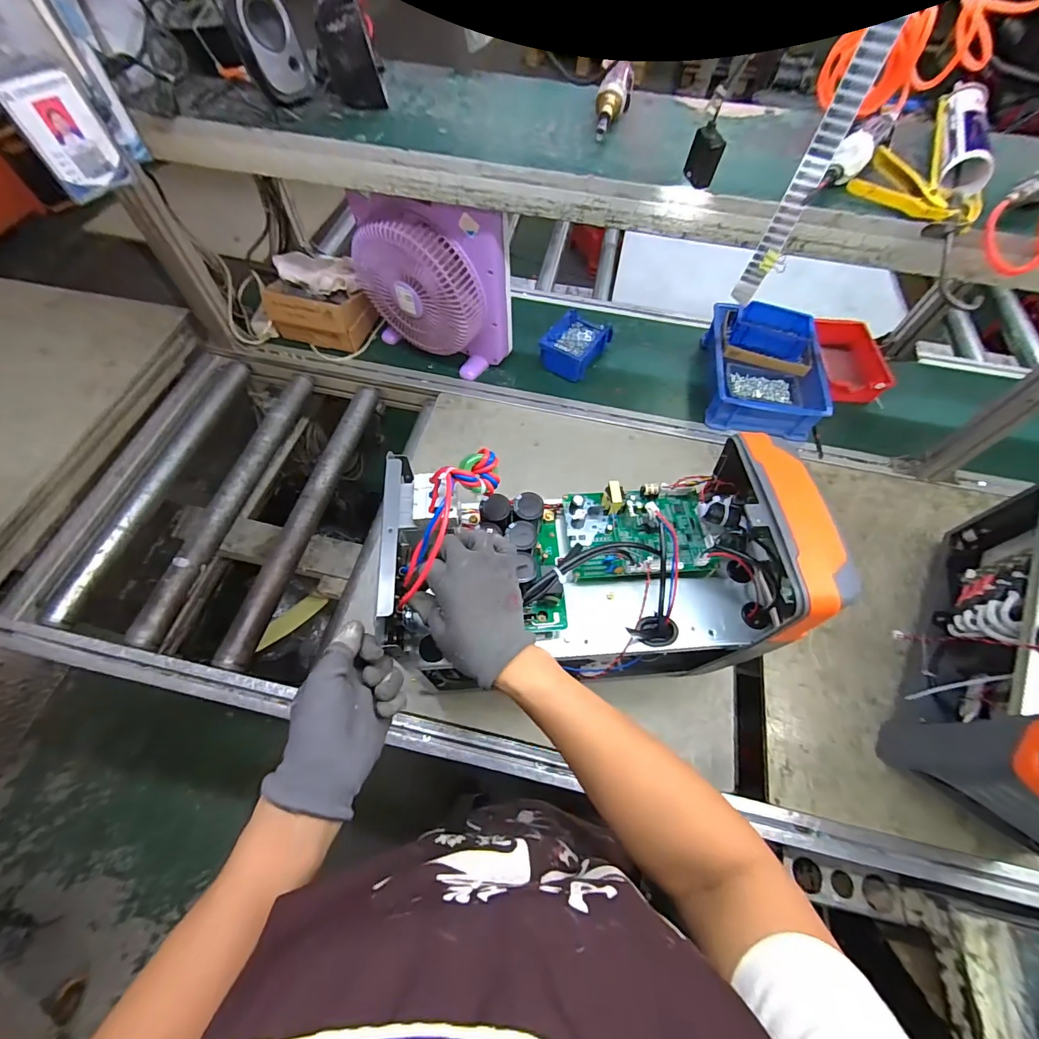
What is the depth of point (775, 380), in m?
0.867
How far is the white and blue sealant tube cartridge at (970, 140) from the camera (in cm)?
59.9
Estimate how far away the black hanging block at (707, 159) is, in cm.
51.7
